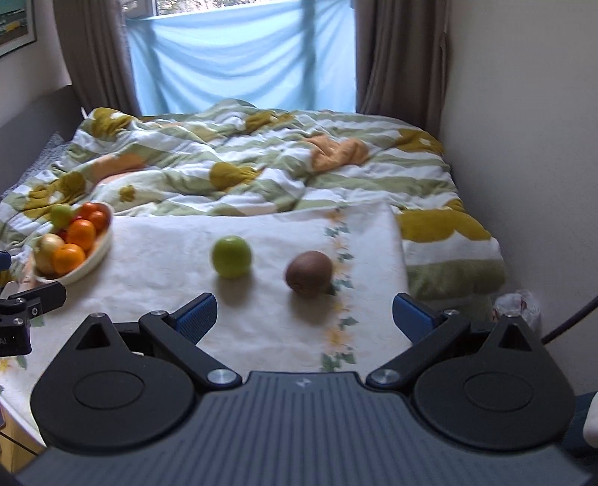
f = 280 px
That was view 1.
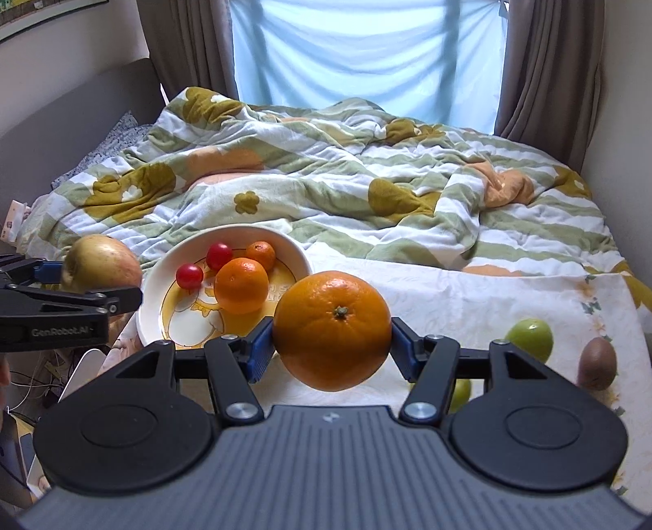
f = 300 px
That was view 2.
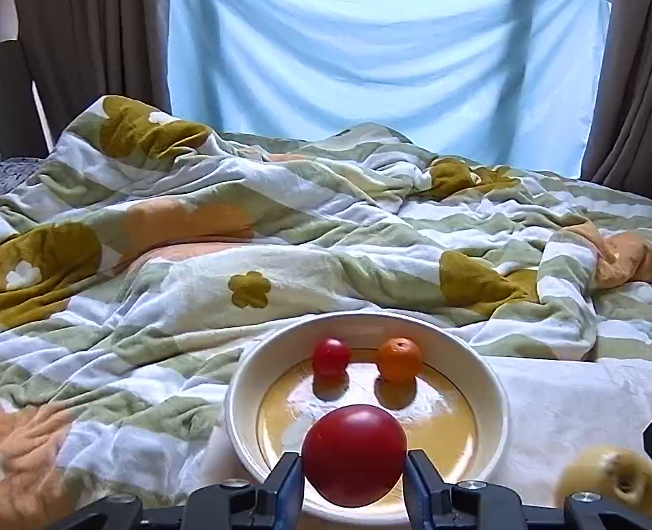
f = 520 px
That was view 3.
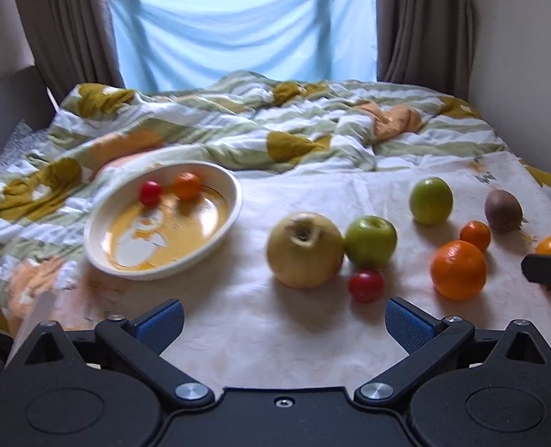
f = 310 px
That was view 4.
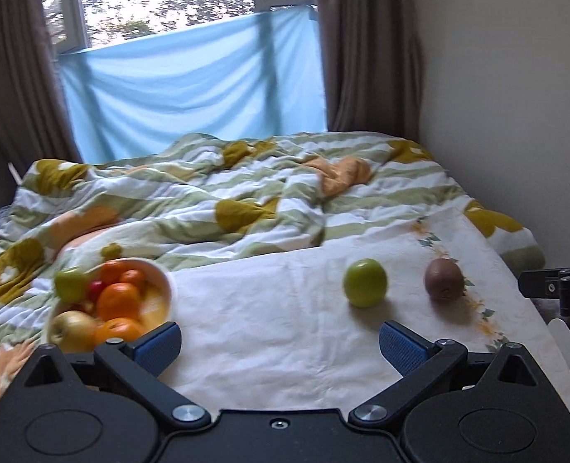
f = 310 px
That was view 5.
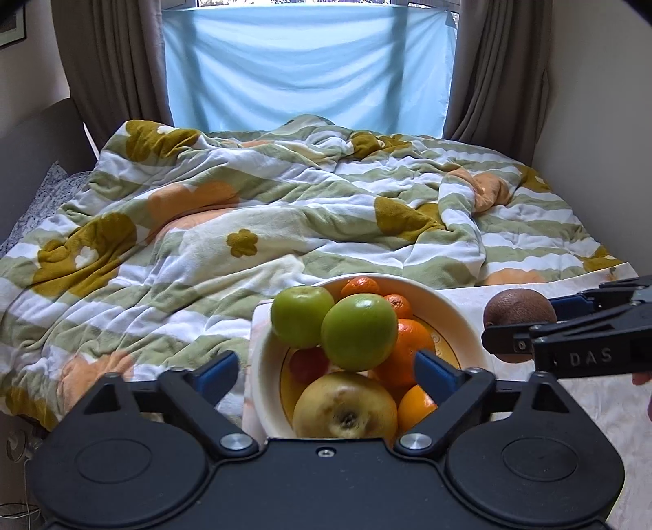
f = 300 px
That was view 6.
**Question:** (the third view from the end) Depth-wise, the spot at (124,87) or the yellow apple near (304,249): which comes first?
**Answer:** The yellow apple near (304,249)

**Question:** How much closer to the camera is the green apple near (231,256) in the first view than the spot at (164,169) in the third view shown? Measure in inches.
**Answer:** 25.8in

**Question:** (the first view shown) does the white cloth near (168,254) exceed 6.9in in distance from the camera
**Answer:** Yep

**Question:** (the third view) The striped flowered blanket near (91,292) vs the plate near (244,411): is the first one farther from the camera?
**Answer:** Yep

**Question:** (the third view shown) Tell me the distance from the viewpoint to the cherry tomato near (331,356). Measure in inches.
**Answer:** 15.1in

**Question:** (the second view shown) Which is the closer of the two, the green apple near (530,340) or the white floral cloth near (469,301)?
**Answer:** The green apple

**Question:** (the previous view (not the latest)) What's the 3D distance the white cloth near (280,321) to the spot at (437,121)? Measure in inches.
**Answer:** 46.0in

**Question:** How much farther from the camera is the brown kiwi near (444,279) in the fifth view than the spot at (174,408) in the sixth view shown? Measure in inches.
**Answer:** 9.2in

